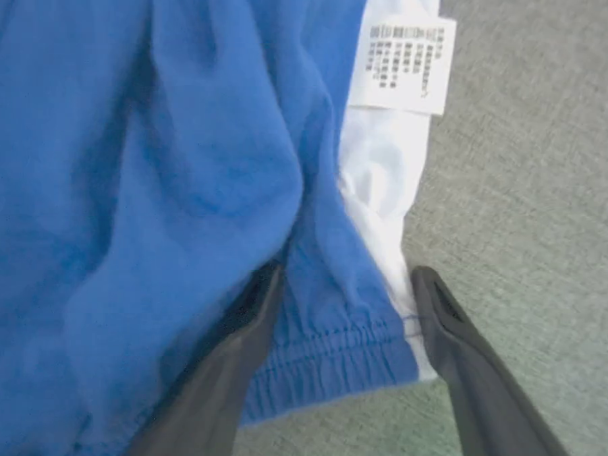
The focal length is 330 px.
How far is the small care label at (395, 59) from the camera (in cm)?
10.4
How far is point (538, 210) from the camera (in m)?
0.101
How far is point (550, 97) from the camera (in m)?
0.105
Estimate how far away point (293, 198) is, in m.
0.089
